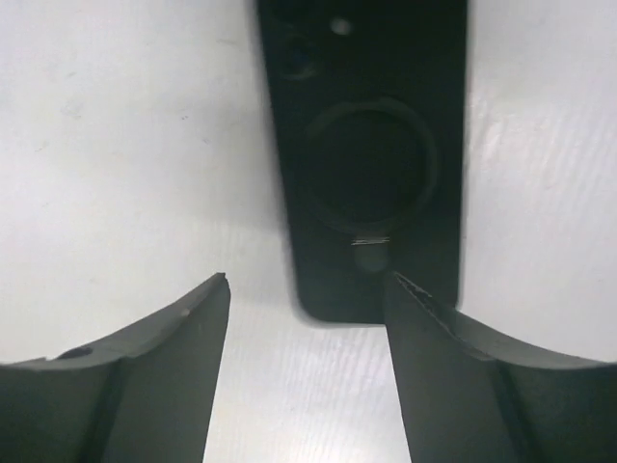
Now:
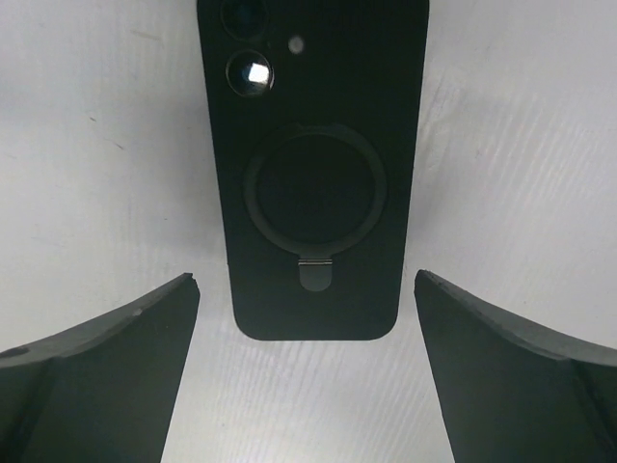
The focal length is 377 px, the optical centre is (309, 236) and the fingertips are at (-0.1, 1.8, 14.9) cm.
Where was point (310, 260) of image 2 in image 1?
[366, 240]
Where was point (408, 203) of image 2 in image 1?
[461, 174]
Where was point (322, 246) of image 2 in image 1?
[377, 224]
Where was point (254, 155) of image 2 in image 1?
[307, 136]
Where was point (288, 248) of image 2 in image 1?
[343, 228]
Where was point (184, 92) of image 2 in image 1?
[258, 89]
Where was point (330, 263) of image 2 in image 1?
[386, 241]
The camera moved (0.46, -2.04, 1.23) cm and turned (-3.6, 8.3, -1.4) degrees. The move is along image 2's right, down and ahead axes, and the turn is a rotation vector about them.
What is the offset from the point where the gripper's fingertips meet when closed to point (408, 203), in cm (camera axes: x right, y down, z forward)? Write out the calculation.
Same point in image 1: (461, 174)
Lens distortion: small
Corrected for the turn = (461, 174) rotated by (3.6, -8.3, 1.4) degrees = (404, 156)
Disparity in y = 156 − 203 = -47 px
Pixels from centre = 156 − 236 = -80 px
Depth = (focal length × move down − pixels from centre × move ahead) / disparity = (377 × (-2.04) − (-80) × 1.23) / (-47) = (-769.08 − (-98.4)) / (-47) = -670.68 / (-47) = 14.3 cm
Right of the camera = (x − centre x) × depth / focal length = (408 − 309) × 14.3 / 377 = 3.8 cm
Down from the camera = (y − centre y) × depth / focal length = (203 − 236) × 14.3 / 377 = -1.3 cm
From the fingertips = (right, down, depth) − fingertips = (3.8, -1.3, 14.3) − (-0.1, 1.8, 14.9) = (3.9, -3.1, -0.6) cm
Between the fingers? no
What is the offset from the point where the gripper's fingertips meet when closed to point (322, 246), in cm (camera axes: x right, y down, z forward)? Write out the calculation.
Same point in image 1: (377, 224)
Lens distortion: small
Corrected for the turn = (377, 224) rotated by (3.6, -8.3, 1.4) degrees = (322, 202)
Disparity in y = 202 − 246 = -44 px
Pixels from centre = 202 − 236 = -34 px
Depth = (focal length × move down − pixels from centre × move ahead) / disparity = (377 × (-2.04) − (-34) × 1.23) / (-44) = (-769.08 − (-41.82)) / (-44) = -727.26 / (-44) = 16.5 cm
Right of the camera = (x − centre x) × depth / focal length = (322 − 309) × 16.5 / 377 = 0.6 cm
Down from the camera = (y − centre y) × depth / focal length = (246 − 236) × 16.5 / 377 = 0.4 cm
From the fingertips = (right, down, depth) − fingertips = (0.6, 0.4, 16.5) − (-0.1, 1.8, 14.9) = (0.7, -1.4, 1.6) cm
Between the fingers? no
